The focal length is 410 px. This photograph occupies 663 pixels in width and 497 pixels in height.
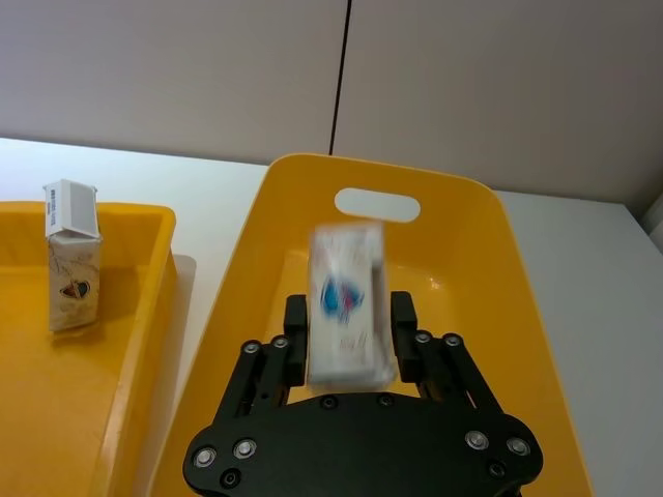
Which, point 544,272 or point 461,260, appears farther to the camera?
point 544,272

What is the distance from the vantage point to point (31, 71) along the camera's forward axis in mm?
454

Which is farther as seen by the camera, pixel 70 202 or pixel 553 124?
pixel 553 124

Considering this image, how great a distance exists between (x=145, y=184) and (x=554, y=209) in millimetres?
529

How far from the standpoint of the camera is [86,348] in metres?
0.33

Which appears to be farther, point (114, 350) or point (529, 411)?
point (114, 350)

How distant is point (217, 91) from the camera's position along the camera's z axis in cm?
47.4

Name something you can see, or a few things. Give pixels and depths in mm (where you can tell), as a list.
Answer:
- tall yellow bin (487, 260): 354 mm
- pale blue-white squeeze tube (347, 295)

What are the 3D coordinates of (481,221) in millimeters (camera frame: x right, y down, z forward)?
(135, -24, 371)

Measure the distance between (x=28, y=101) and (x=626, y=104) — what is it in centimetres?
69.1

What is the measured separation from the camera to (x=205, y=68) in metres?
0.45

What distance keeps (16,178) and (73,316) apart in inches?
9.33

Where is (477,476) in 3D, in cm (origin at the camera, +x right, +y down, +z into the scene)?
(3.4, 5.4, 9.6)

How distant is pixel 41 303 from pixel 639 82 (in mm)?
631

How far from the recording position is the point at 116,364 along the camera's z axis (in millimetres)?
326

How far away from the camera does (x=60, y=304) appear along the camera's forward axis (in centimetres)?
31.1

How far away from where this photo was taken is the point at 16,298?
1.151 feet

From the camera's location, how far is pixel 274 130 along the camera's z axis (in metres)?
0.51
